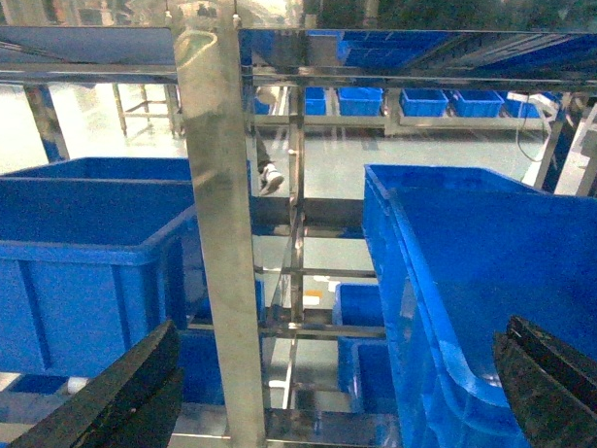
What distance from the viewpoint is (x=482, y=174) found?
1027 millimetres

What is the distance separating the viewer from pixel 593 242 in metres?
0.578

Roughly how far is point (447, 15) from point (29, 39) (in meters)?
0.322

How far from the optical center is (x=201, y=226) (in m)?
0.276

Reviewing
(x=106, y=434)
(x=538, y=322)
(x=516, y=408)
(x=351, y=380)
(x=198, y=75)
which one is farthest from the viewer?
(x=351, y=380)

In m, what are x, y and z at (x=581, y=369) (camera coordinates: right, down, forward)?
(0.056, 0.029, 0.074)

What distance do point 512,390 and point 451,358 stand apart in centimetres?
17.3

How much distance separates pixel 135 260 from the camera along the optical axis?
1.305 ft

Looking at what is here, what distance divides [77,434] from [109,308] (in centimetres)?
40.5

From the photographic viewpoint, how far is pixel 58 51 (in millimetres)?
404

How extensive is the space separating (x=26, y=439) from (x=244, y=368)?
0.973 feet

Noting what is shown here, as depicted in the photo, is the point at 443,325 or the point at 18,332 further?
the point at 18,332

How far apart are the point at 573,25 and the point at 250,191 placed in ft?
0.676

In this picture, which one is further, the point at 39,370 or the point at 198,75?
the point at 39,370

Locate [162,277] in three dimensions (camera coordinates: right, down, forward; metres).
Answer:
(-0.153, 0.061, 0.444)

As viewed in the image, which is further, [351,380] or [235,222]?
[351,380]

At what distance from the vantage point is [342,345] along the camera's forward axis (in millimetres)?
999

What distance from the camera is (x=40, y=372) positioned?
0.464 metres

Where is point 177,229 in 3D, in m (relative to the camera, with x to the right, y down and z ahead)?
(-0.145, 0.007, 0.475)

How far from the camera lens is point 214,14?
21.3 cm

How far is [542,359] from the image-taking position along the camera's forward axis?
0.083 m

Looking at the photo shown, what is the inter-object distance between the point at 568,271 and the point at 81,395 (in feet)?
2.408

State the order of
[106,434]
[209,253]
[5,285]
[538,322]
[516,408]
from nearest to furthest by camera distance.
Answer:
[106,434]
[516,408]
[209,253]
[5,285]
[538,322]
